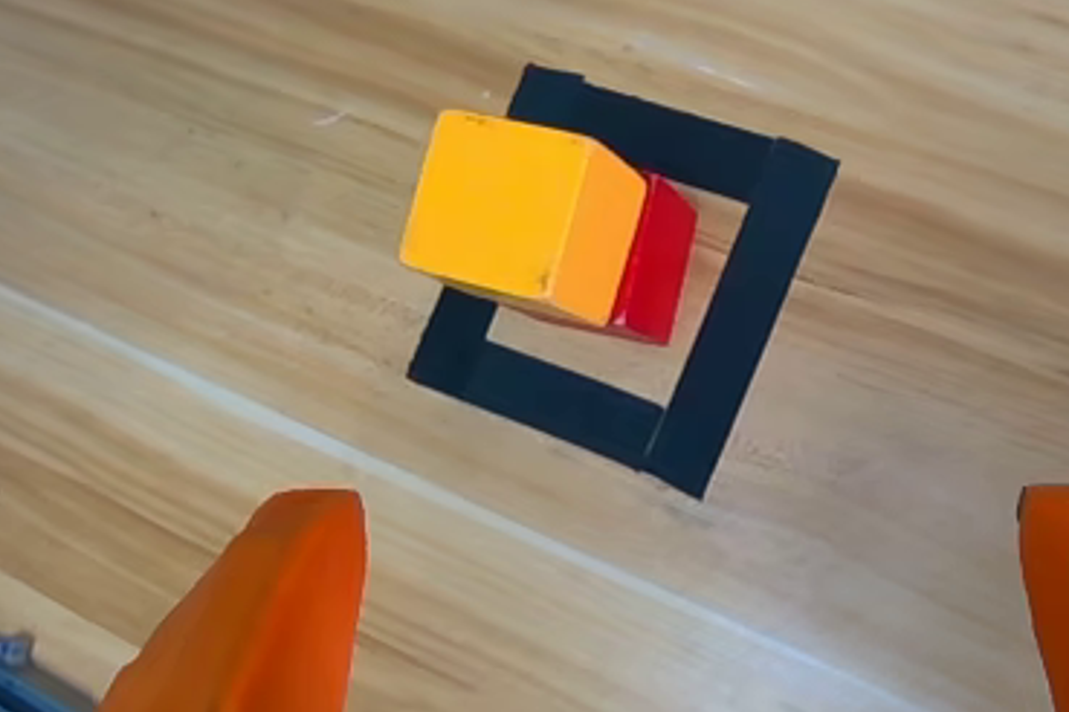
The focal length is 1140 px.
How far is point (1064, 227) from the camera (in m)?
0.297
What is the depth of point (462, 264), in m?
0.259
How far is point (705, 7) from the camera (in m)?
0.329
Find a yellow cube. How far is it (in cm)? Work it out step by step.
Pixel: (522, 209)
Endpoints: (421, 182), (630, 243)
Span in the image = sqrt((630 - 421)^2 + (243 - 182)^2) = 218 px
Real span ≈ 5.2 cm
Depth = focal length * real span / span in the image = 1140 * 5.2 / 218 = 27.2 cm
